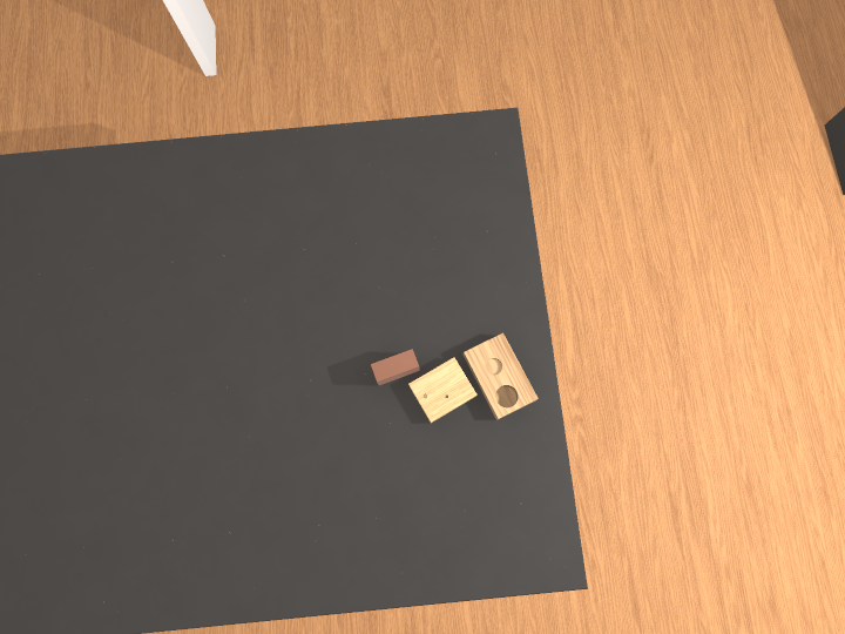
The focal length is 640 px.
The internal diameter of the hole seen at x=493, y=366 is 1 in.
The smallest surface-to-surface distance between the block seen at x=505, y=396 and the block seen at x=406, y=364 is 3 in.
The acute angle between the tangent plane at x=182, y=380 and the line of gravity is 90 deg.
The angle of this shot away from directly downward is 14 deg.
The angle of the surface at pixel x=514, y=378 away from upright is 89 deg.
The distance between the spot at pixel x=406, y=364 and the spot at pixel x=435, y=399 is 3 in.
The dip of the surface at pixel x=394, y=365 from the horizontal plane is 0 deg.
